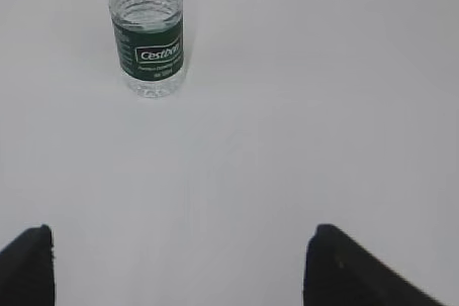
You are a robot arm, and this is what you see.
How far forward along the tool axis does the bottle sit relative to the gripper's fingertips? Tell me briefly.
0.289 metres more.

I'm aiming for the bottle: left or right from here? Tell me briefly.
Pretty sure it's left.

